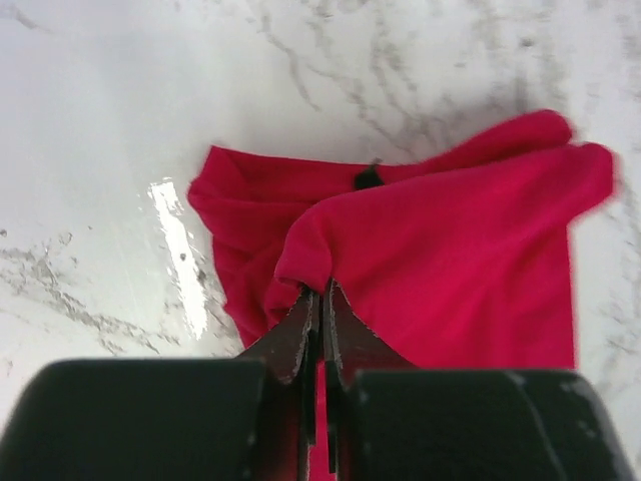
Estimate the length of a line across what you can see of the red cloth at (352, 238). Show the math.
True size ≈ 18.1 cm
Edges: (213, 238), (567, 238)
Apparent size = 567 - 213 = 354 px
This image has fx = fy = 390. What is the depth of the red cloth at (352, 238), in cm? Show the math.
Depth = focal length * true size / apparent size = 390 * 18.1 / 354 = 19.9 cm
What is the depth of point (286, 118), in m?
0.186
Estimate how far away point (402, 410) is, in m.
0.031
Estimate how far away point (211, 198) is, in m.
0.177
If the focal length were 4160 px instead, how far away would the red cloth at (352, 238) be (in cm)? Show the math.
Depth = focal length * true size / apparent size = 4160 * 18.1 / 354 = 212.7 cm
